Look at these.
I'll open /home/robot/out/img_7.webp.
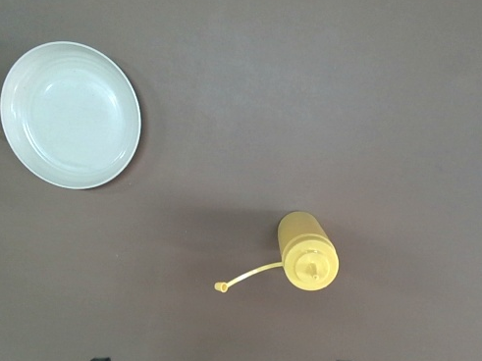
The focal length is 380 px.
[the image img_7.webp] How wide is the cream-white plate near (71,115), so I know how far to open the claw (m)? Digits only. 0.202
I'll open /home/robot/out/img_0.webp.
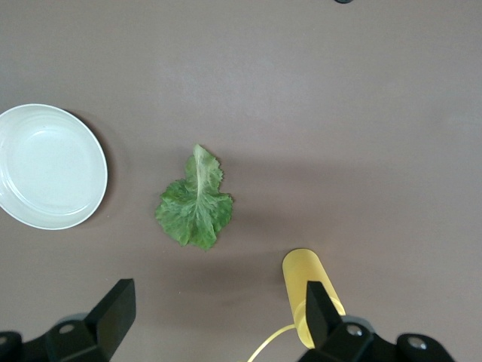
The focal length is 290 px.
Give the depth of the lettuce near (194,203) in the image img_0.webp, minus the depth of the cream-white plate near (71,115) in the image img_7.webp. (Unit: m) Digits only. -0.082
